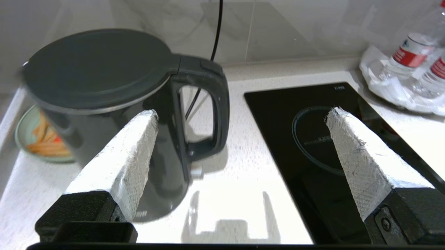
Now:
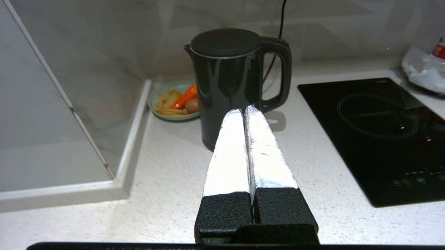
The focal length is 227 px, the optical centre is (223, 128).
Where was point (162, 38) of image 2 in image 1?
[30, 24]
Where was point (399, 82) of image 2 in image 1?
[357, 88]
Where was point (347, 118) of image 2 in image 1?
[304, 144]
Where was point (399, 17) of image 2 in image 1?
[362, 10]
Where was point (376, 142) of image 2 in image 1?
[338, 182]
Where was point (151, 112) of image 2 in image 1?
[24, 145]
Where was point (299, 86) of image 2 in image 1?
[245, 94]
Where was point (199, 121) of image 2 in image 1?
hidden
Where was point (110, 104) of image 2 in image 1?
out of view
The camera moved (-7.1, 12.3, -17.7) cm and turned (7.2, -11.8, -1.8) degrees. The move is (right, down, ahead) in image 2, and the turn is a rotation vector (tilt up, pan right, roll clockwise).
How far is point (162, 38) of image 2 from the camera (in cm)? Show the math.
Match in image 1: (30, 24)
Lens distortion: small
Without the rotation = (30, 24) rotated by (-7.2, 11.8, 1.8) degrees = (108, 63)
Disparity in x = 108 - 162 = -54 px
Pixels from centre = 108 - 223 = -115 px
Depth = (focal length * move right - pixels from centre * move ahead) / disparity = (227 * (-7.1) - (-115) * (-17.7)) / (-54) = (-1611.7 - 2035.5) / (-54) = -3647.2 / (-54) = 67.5 cm
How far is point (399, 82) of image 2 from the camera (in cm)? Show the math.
Match in image 1: (357, 88)
Lens distortion: small
Without the rotation = (357, 88) rotated by (-7.2, 11.8, 1.8) degrees = (428, 119)
Disparity in y = 119 - 82 = 37 px
Pixels from centre = 119 - 128 = -9 px
Depth = (focal length * move down - pixels from centre * move ahead) / disparity = (227 * 12.3 - (-9) * (-17.7)) / 37 = (2792.1 - 159.3) / 37 = 2632.8 / 37 = 71.2 cm
